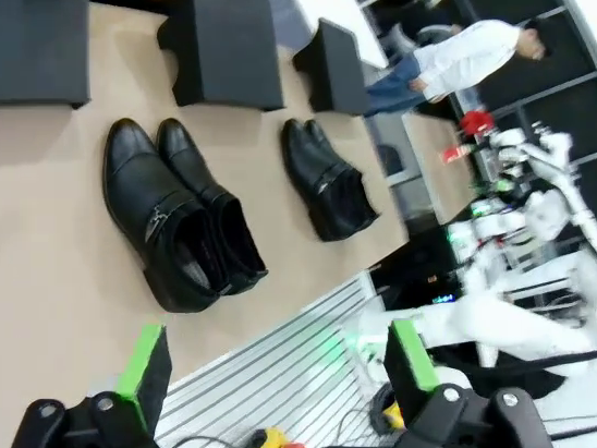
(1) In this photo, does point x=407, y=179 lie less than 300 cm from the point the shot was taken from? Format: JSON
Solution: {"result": true}
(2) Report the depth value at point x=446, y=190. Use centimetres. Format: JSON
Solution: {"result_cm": 210.2}
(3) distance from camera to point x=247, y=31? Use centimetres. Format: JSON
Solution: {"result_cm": 66.2}
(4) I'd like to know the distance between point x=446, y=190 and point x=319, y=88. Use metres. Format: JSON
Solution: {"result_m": 1.410}
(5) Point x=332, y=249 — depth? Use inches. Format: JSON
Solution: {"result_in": 33.1}
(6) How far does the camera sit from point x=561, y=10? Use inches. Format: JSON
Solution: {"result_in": 123.3}
